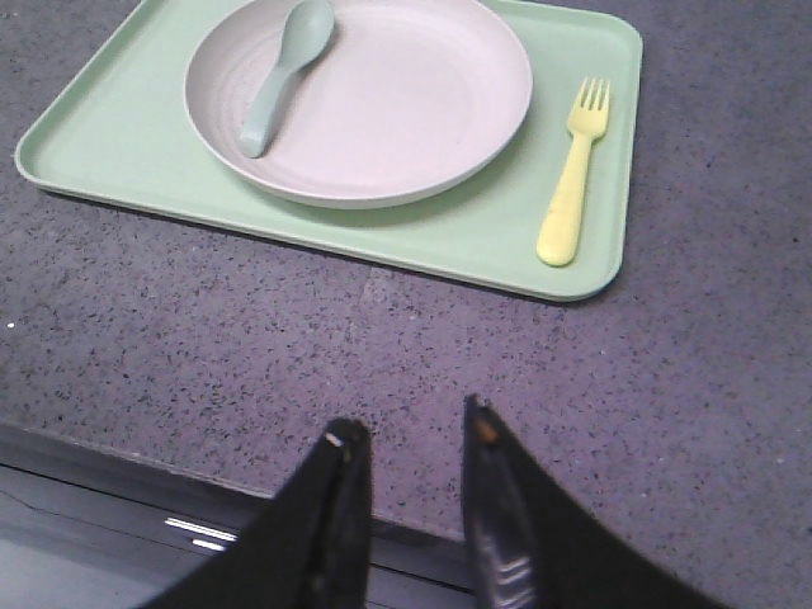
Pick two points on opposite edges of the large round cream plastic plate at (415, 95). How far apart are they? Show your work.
Actual size ≈ 21.5 cm
Edges: (187, 104), (528, 104)
Apparent size = 528 − 187 = 341 px
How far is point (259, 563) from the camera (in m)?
0.07
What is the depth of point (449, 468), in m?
0.29
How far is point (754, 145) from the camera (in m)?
0.41
